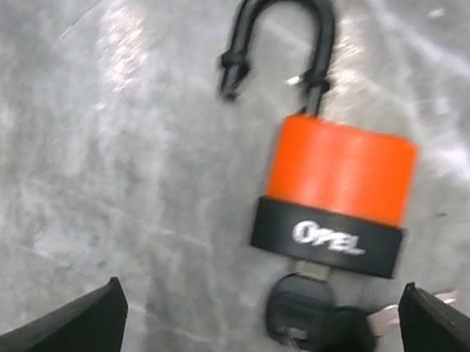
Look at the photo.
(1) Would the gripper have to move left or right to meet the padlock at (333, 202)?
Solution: right
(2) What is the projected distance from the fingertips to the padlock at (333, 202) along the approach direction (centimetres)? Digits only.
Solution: 2.2
